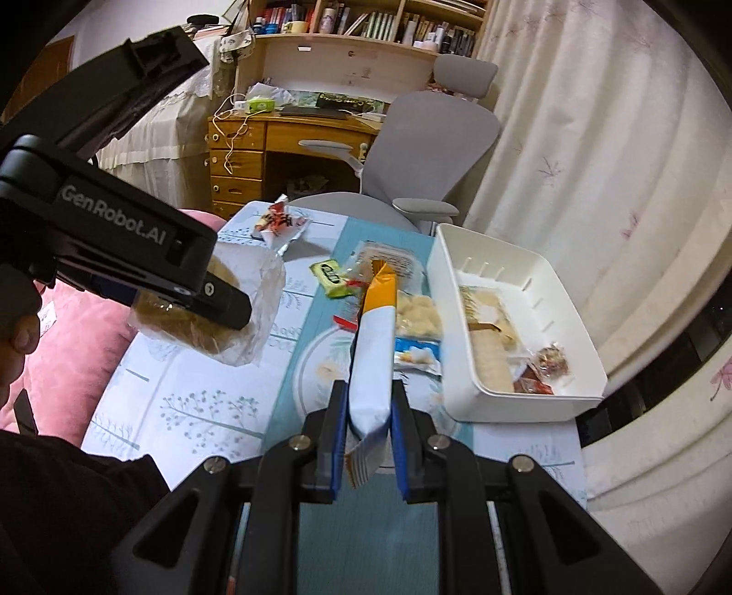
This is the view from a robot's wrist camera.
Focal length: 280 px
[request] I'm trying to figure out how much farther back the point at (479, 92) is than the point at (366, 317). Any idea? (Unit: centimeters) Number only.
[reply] 50.7
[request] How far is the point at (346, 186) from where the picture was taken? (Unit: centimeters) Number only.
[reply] 163.4
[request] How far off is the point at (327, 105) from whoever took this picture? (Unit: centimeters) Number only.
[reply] 122.2
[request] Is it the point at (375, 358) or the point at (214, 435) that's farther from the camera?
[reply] point at (214, 435)
